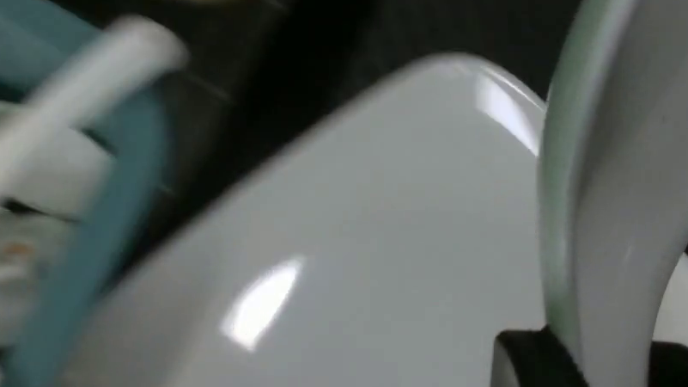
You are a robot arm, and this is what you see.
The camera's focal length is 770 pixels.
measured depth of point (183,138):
34.1 cm
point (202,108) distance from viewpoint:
34.4 cm
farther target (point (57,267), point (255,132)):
point (255,132)
